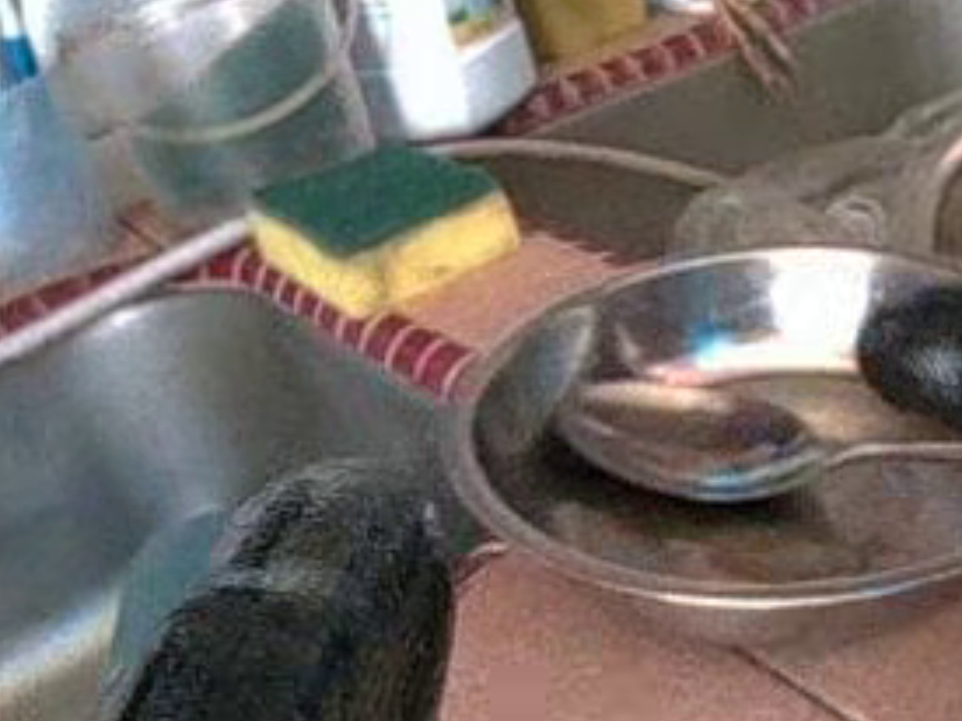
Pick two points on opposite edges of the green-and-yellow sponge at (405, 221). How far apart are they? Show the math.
Real size ≈ 9.0 cm
Edges: (274, 265), (500, 190)
Size in pixels = √((500 − 274)² + (265 − 190)²) = 238 px
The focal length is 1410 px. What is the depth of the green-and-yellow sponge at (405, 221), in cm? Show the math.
Distance = focal length × real size / size in pixels = 1410 × 9.0 / 238 = 53.3 cm
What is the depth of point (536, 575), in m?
0.33
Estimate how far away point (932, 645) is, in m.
0.28
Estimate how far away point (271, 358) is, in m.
0.56
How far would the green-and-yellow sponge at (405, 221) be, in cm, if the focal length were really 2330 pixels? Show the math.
Distance = focal length × real size / size in pixels = 2330 × 9.0 / 238 = 88.1 cm
